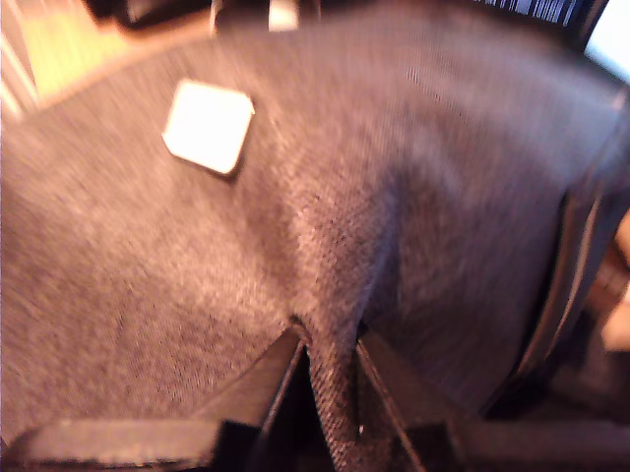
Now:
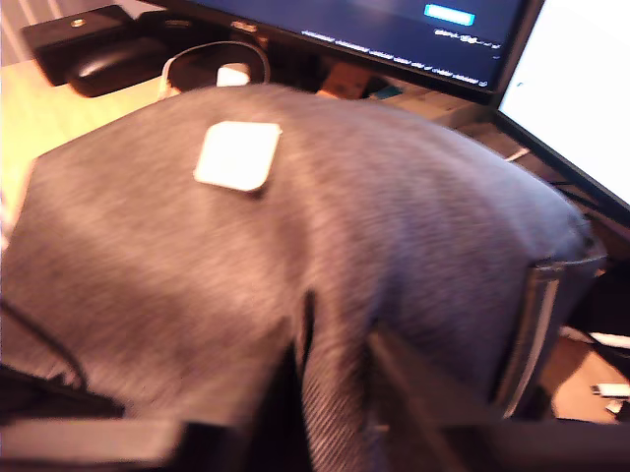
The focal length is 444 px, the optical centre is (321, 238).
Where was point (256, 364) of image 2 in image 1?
on the gripper
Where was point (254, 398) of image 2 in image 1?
on the gripper
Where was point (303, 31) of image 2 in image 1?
out of view
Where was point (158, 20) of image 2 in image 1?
out of view
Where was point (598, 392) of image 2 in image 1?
out of view
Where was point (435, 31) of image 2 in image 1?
out of view
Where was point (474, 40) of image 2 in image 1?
out of view
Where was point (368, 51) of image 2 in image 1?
out of view
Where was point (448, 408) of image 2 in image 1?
on the gripper
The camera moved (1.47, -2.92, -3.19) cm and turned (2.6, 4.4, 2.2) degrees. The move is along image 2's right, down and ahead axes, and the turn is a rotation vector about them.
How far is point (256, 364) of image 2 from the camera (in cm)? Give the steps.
Same point in image 1: it moves with the camera, so can't triangulate
Estimated depth ≈ 9.9 cm
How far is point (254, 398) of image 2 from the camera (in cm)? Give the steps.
Same point in image 1: it moves with the camera, so can't triangulate
Estimated depth ≈ 8.7 cm
